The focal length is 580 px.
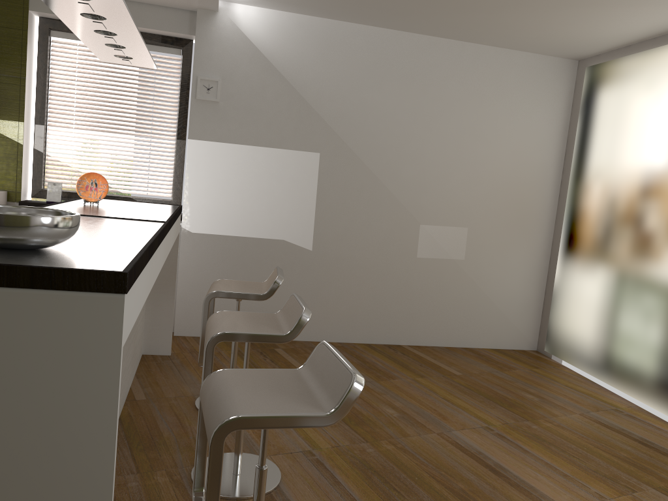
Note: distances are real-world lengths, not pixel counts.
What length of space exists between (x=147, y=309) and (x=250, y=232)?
42.7 inches

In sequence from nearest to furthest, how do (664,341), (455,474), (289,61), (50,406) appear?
(50,406), (455,474), (664,341), (289,61)

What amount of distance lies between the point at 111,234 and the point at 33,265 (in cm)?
76

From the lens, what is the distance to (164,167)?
497 centimetres

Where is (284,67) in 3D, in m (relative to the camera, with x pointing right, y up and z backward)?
(-0.41, 1.51, -4.78)

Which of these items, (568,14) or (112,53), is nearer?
(112,53)

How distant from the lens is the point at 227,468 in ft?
9.02

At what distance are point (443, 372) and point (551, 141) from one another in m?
2.41

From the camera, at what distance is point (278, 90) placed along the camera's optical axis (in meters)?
4.79

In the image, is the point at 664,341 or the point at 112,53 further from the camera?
the point at 664,341

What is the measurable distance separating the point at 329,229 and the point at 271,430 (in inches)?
86.1

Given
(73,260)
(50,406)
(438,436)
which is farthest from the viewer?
(438,436)

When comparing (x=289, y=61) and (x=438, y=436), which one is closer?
(x=438, y=436)

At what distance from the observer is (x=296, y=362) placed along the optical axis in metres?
4.50

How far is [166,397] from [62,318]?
2.32 m

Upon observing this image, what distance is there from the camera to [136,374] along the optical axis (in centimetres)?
389

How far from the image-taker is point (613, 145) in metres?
4.75

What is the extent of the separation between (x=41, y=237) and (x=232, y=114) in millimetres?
3370

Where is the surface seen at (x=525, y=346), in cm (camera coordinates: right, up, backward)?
(185, -93, -560)

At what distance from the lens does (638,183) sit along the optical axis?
14.6ft

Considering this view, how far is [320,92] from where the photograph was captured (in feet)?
16.0

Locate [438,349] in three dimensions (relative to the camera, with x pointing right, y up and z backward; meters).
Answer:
(0.95, -0.91, -5.30)

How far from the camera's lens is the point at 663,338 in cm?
409
